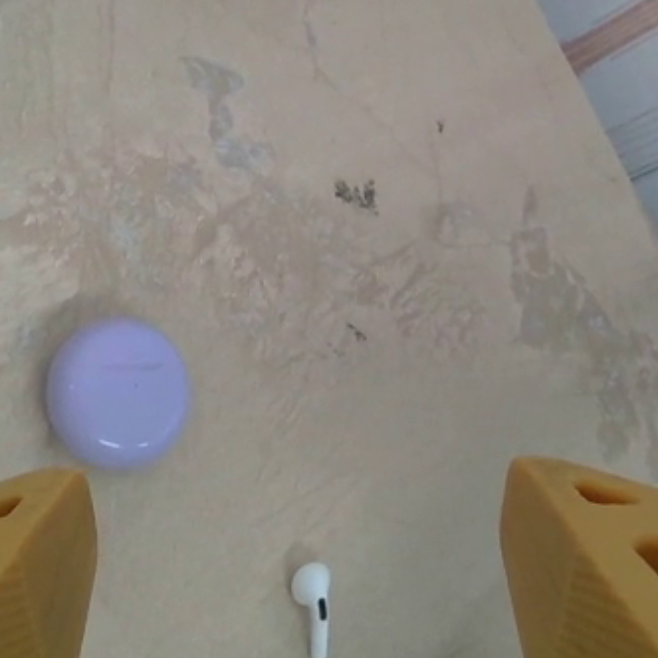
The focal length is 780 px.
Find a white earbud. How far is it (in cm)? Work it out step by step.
Pixel: (314, 577)
Endpoints: (311, 563), (311, 653)
Size in pixels = 653 - 563 = 90 px
Actual size ≈ 3.1 cm
Distance = focal length · actual size / size in pixels = 780 · 3.1 / 90 = 26.9 cm
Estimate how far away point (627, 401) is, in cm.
49.3
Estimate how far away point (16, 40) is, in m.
0.30
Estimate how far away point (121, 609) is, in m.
0.25
